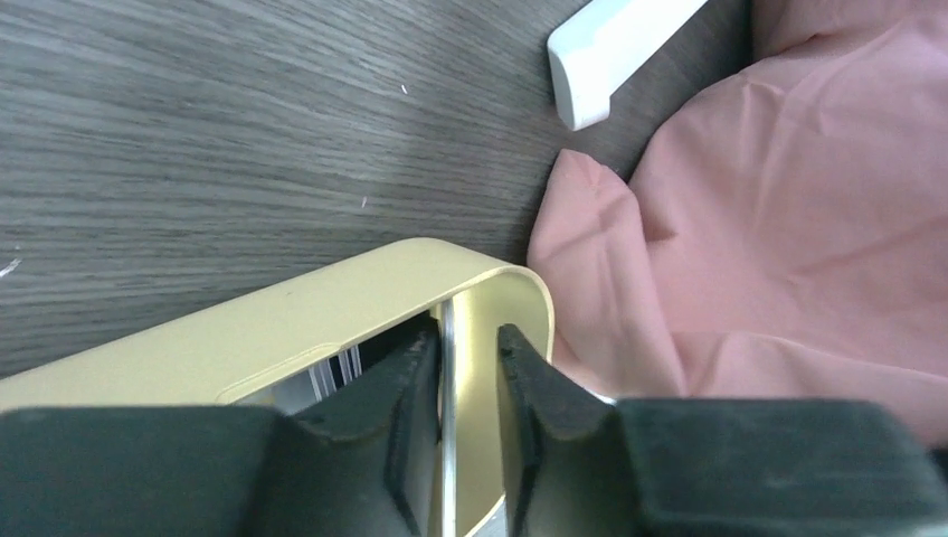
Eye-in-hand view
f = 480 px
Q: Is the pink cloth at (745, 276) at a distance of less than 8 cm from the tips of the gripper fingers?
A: No.
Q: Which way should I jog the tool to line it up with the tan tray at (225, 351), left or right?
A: Left!
